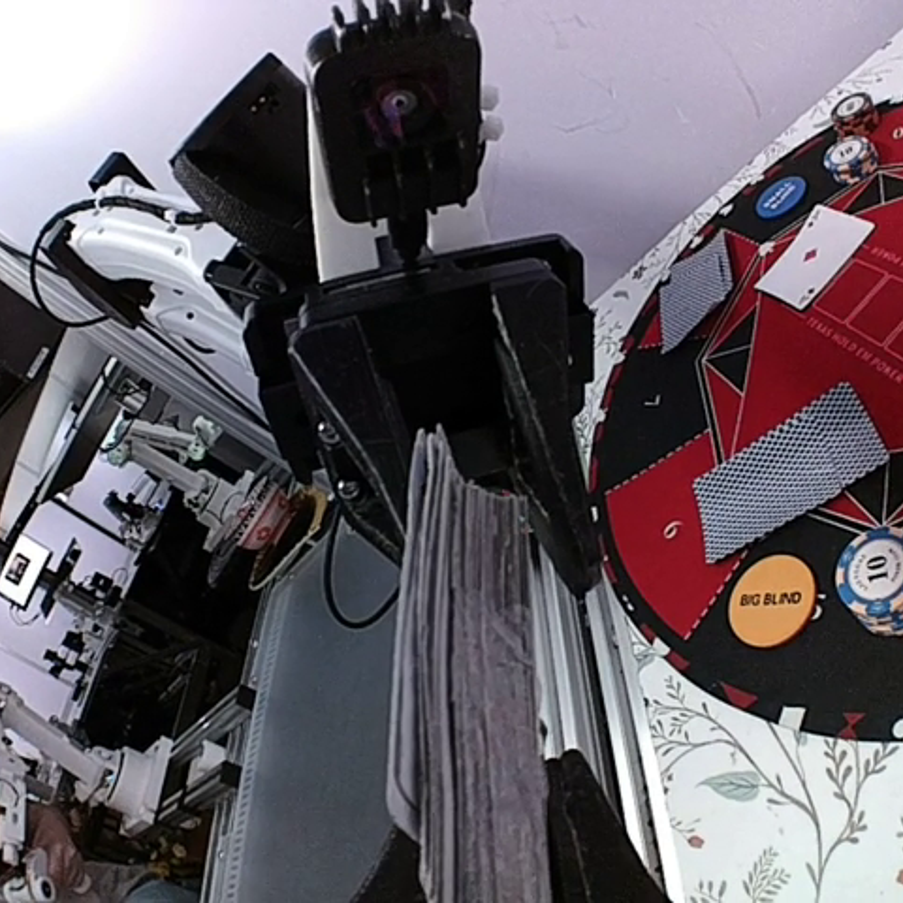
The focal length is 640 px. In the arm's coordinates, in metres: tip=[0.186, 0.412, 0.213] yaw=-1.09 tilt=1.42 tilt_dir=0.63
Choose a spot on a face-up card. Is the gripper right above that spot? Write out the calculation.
Face-up card: at (830, 236)
Going straight down, the gripper lands at: (883, 868)
Offset right in the picture ≈ 0.147 m, after correcting for the viewing angle (in raw pixels, the point is left of the landing spot)
Offset up in the picture ≈ 0.361 m
Picture right, in the arm's axes = (cos(yaw), sin(yaw)) = (cos(-1.09), sin(-1.09)) = (0.462, -0.887)
Picture up, in the arm's axes = (-sin(yaw), cos(yaw)) = (0.887, 0.462)
Move = offset right × picture right + offset up × picture up = 0.147 × (0.462, -0.887) + 0.361 × (0.887, 0.462) = (0.388, 0.036) m
New position = tip + move = (0.186, 0.412) + (0.388, 0.036) = (0.574, 0.448) m
Distance to move = √(0.388² + 0.036²) = 0.390 m
Lined up (within 0.02 m)? 0.390 ≥ 0.02, so no
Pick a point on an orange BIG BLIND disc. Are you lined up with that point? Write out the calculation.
Orange BIG BLIND disc: at (772, 601)
Going straight down, the gripper lands at: (883, 868)
Offset right in the picture ≈ -0.007 m
Offset up in the picture ≈ 0.141 m
Picture right, in the arm's axes = (cos(yaw), sin(yaw)) = (cos(-1.09), sin(-1.09)) = (0.462, -0.887)
Picture up, in the arm's axes = (-sin(yaw), cos(yaw)) = (0.887, 0.462)
Move = offset right × picture right + offset up × picture up = -0.007 × (0.462, -0.887) + 0.141 × (0.887, 0.462) = (0.122, 0.071) m
New position = tip + move = (0.186, 0.412) + (0.122, 0.071) = (0.308, 0.483) m
Distance to move = √(0.122² + 0.071²) = 0.141 m
Lined up (within 0.02 m)? 0.141 ≥ 0.02, so no
